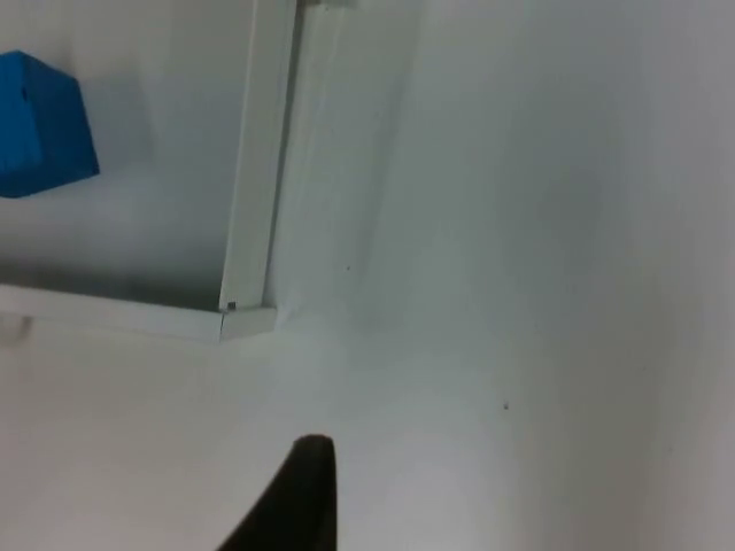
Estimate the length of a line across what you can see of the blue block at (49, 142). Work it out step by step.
True size ≈ 5.9 cm
Edges: (49, 67), (49, 188)
Apparent size = 188 - 67 = 121 px
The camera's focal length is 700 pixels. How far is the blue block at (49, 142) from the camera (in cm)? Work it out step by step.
Depth = focal length × true size / apparent size = 700 × 5.9 / 121 = 34.1 cm
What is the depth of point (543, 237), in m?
0.332
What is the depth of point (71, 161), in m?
0.334
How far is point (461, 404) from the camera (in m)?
0.329
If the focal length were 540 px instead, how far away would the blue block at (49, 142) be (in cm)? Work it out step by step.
Depth = focal length × true size / apparent size = 540 × 5.9 / 121 = 26.3 cm
